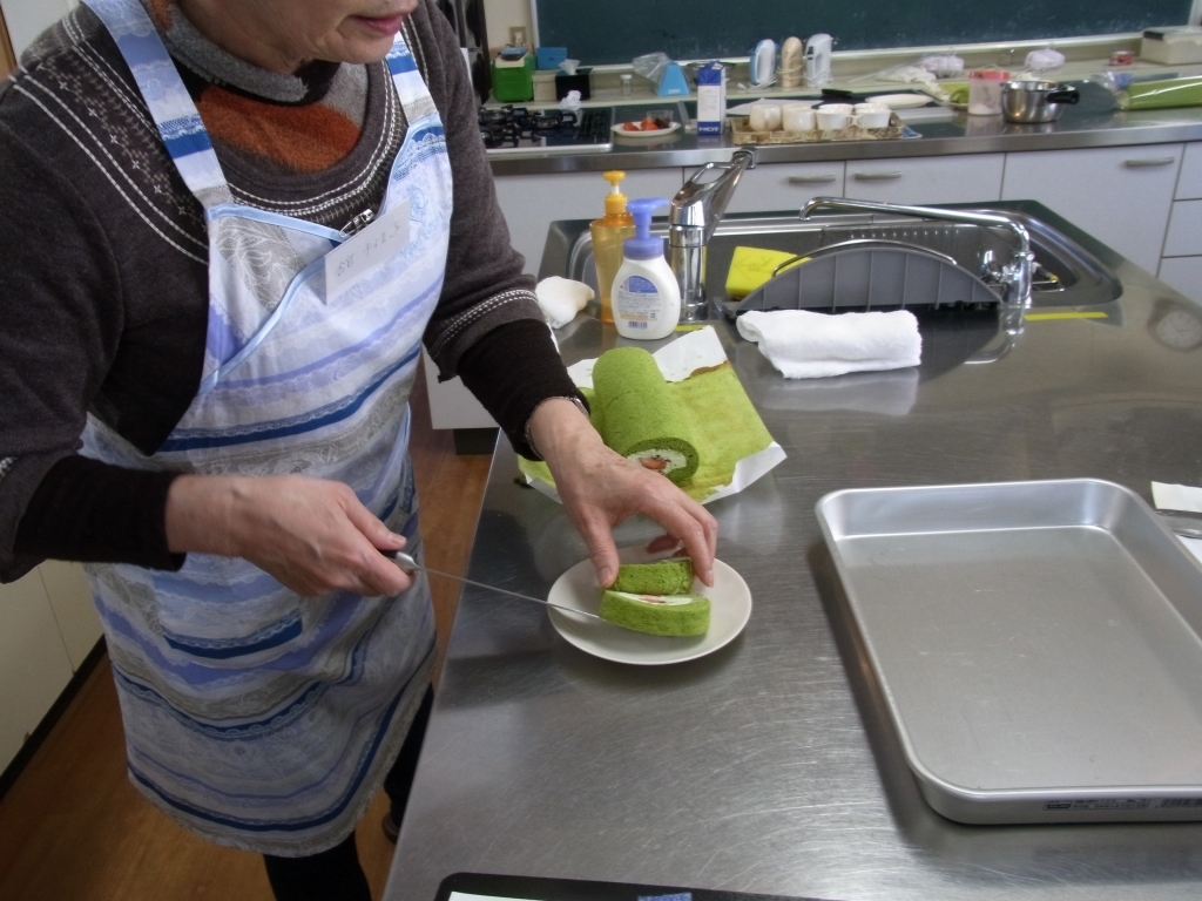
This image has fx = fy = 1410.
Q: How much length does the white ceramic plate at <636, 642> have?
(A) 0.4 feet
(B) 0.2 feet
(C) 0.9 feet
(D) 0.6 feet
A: D
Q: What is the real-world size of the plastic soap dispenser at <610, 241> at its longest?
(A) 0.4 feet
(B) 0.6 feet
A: B
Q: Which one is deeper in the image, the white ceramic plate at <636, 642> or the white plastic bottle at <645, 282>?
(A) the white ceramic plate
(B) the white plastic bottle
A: B
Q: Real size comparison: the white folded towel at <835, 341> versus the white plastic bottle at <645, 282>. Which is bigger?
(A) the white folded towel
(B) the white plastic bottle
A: A
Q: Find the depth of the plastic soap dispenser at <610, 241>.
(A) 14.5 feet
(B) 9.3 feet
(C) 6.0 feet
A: C
